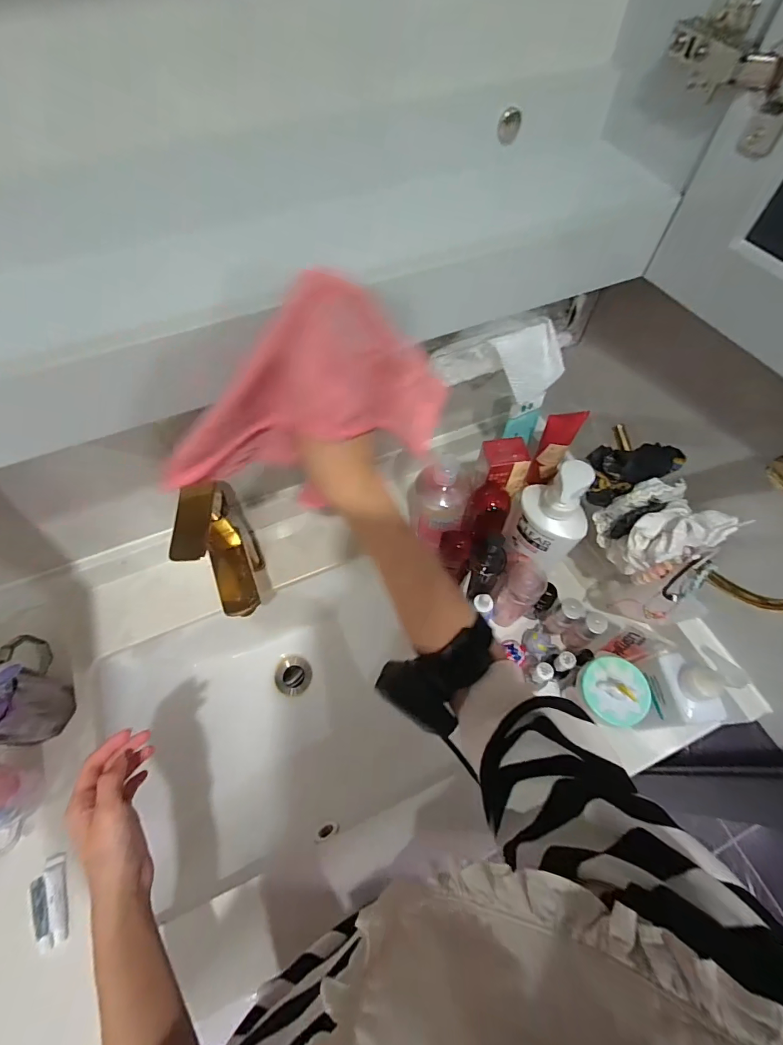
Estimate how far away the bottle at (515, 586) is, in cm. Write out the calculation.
Edges: (530, 558), (503, 628)
Physical size ~ 9.1 cm
Size in pixels = sqrt((530 - 503)**2 + (628 - 558)**2) = 75 px
Focal length ~ 430 px
Depth = focal length * physical size / size in pixels = 430 * 9.1 / 75 = 52.2 cm
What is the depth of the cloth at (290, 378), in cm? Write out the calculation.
Edges: (173, 452), (427, 450)
Physical size ~ 17.5 cm
Size in pixels = sqrt((427 - 173)**2 + (452 - 450)**2) = 254 px
Depth = focal length * physical size / size in pixels = 430 * 17.5 / 254 = 29.6 cm
